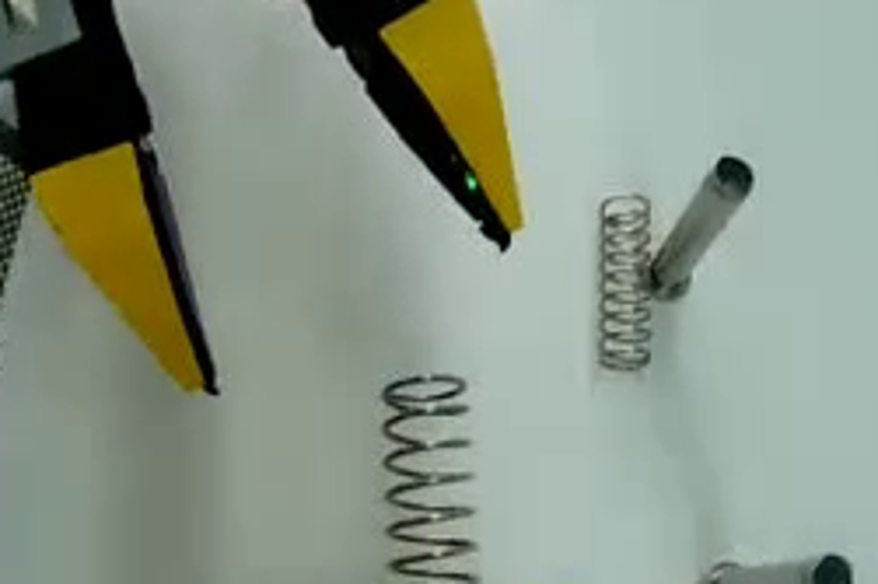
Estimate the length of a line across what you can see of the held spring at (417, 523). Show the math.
True size ≈ 2.4 cm
Endpoints: (382, 525), (473, 520)
Size in pixels = √((473 − 382)² + (525 − 520)²) = 91 px
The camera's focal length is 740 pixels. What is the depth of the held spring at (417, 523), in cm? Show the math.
Distance from the camera = focal length × true size ÷ size in pixels = 740 × 2.4 ÷ 91 = 19.5 cm
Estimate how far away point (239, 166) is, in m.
0.23
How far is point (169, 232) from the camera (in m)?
0.13
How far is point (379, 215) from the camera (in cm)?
22.6
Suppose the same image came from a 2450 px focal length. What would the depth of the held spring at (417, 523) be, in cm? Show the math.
Distance from the camera = focal length × true size ÷ size in pixels = 2450 × 2.4 ÷ 91 = 64.6 cm
